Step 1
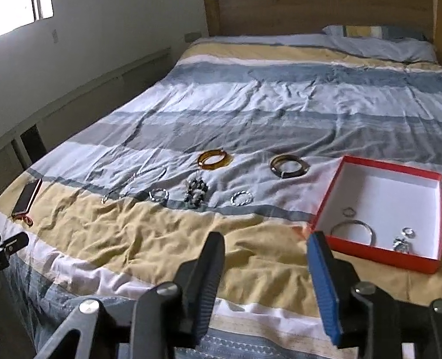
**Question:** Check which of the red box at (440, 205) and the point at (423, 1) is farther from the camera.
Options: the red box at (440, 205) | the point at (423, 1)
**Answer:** the point at (423, 1)

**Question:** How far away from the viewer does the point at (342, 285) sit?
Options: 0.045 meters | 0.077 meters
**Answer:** 0.077 meters

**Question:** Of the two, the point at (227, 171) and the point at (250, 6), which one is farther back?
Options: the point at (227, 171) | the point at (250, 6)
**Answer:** the point at (250, 6)

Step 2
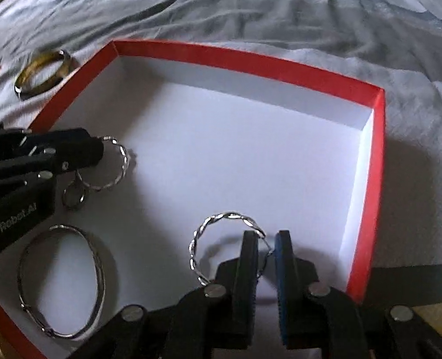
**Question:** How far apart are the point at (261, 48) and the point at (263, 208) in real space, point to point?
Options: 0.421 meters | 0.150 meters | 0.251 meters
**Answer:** 0.150 meters

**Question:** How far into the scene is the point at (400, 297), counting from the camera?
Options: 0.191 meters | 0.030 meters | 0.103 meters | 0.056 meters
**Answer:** 0.103 meters

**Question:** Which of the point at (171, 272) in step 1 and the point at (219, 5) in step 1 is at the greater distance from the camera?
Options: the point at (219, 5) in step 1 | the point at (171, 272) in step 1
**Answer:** the point at (219, 5) in step 1

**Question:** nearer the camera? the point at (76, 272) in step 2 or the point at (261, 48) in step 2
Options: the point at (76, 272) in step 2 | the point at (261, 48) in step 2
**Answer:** the point at (76, 272) in step 2

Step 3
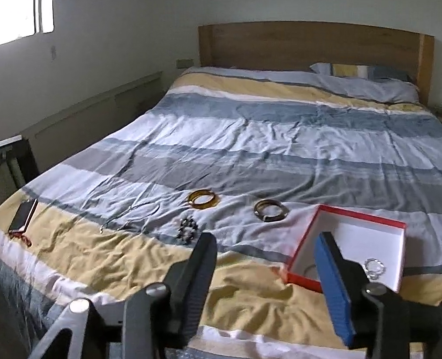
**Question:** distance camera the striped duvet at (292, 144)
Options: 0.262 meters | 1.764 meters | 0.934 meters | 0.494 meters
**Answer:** 0.934 meters

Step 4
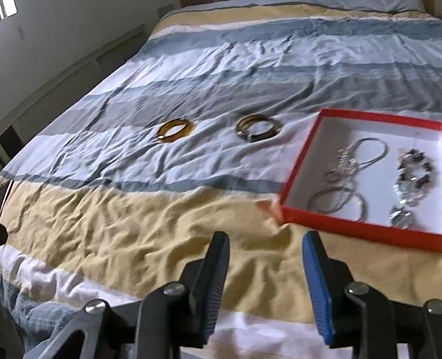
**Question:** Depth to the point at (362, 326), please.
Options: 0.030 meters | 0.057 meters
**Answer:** 0.057 meters

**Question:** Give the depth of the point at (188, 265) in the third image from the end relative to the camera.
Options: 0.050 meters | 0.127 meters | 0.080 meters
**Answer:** 0.127 meters

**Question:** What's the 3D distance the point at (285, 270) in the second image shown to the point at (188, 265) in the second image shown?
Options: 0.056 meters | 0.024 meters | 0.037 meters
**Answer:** 0.056 meters

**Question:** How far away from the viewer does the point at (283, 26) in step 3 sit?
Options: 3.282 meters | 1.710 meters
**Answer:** 1.710 meters

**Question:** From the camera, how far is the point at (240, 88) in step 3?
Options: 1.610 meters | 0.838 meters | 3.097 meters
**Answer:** 1.610 meters

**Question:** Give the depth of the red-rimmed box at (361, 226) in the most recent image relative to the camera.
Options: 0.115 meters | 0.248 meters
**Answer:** 0.248 meters

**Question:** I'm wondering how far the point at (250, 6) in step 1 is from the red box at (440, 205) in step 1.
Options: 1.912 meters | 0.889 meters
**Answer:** 1.912 meters

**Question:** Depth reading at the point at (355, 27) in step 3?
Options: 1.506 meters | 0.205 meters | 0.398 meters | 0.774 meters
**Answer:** 1.506 meters

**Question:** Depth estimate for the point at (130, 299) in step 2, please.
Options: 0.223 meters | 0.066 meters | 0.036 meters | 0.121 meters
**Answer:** 0.121 meters

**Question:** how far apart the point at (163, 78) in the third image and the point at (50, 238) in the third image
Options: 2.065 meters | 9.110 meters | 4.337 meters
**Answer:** 2.065 meters

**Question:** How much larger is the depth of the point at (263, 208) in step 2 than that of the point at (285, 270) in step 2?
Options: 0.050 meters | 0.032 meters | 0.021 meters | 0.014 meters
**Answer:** 0.050 meters

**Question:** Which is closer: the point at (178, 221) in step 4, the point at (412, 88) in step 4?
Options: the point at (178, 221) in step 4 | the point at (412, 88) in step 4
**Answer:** the point at (178, 221) in step 4

